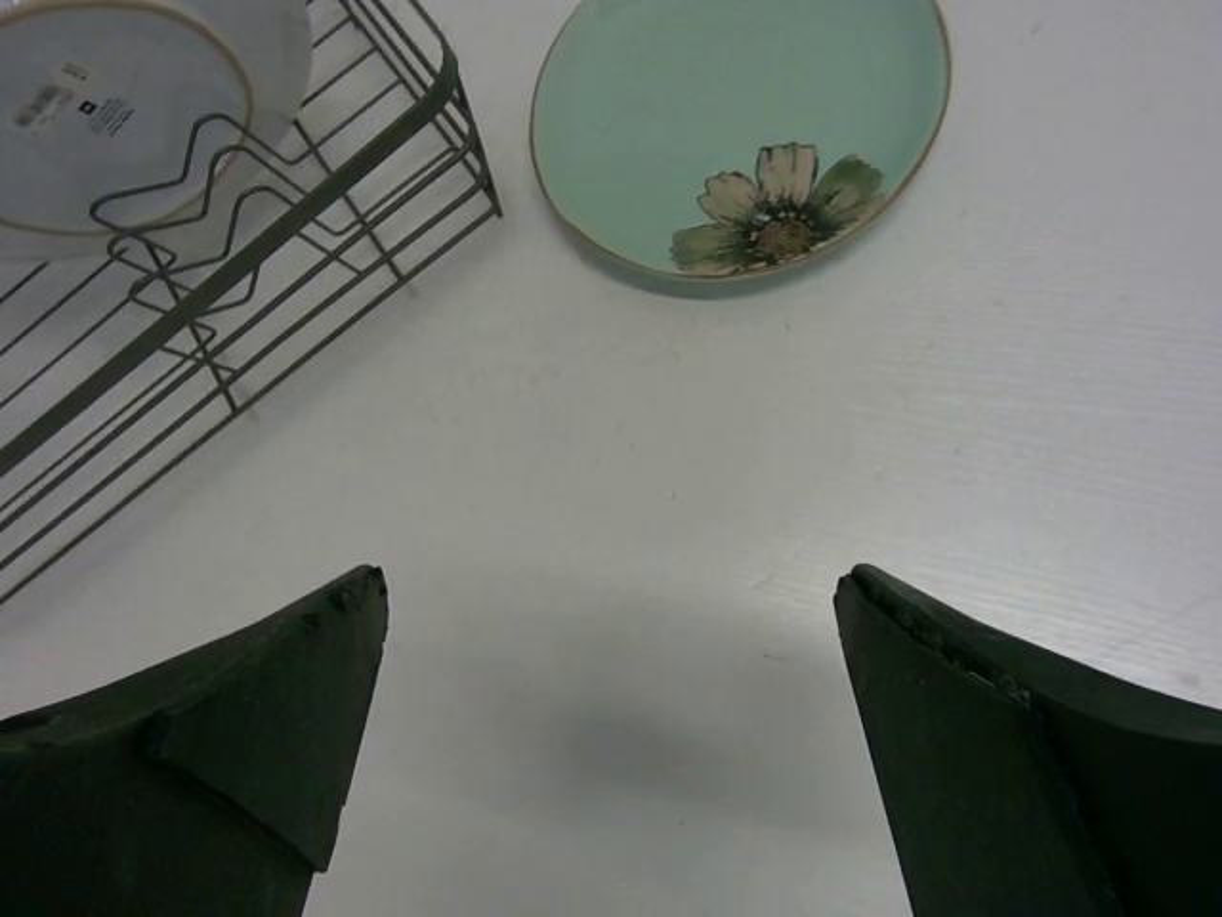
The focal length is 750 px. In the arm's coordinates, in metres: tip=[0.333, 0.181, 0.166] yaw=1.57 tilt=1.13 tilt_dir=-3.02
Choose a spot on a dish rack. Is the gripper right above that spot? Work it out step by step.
Dish rack: at (138, 352)
Where the gripper would land: (726, 629)
Offset right in the picture ≈ -0.209 m
Offset up in the picture ≈ 0.106 m
Picture right, in the arm's axes = (cos(yaw), sin(yaw)) = (cos(1.57), sin(1.57)) = (0.001, 1.000)
Picture up, in the arm's axes = (-sin(yaw), cos(yaw)) = (-1.000, 0.001)
Move = offset right · picture right + offset up · picture up = -0.209 · (0.001, 1.000) + 0.106 · (-1.000, 0.001) = (-0.106, -0.209) m
Goal = tip + move = (0.333, 0.181) + (-0.106, -0.209) = (0.227, -0.028) m
Distance to move = √((-0.106)² + (-0.209)²) = 0.234 m
Lined up (within 0.02 m)? 0.234 ≥ 0.02, so no
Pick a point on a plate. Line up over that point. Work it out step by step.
Plate: at (718, 138)
Where the gripper would land: (726, 629)
Offset right in the picture ≈ 0.010 m
Offset up in the picture ≈ 0.233 m
Picture right, in the arm's axes = (cos(yaw), sin(yaw)) = (cos(1.57), sin(1.57)) = (0.001, 1.000)
Picture up, in the arm's axes = (-sin(yaw), cos(yaw)) = (-1.000, 0.001)
Move = offset right · picture right + offset up · picture up = 0.010 · (0.001, 1.000) + 0.233 · (-1.000, 0.001) = (-0.233, 0.010) m
Goal = tip + move = (0.333, 0.181) + (-0.233, 0.010) = (0.100, 0.191) m
Distance to move = √((-0.233)² + 0.010²) = 0.233 m
Already lined up (within 0.02 m)? 0.233 ≥ 0.02, so no
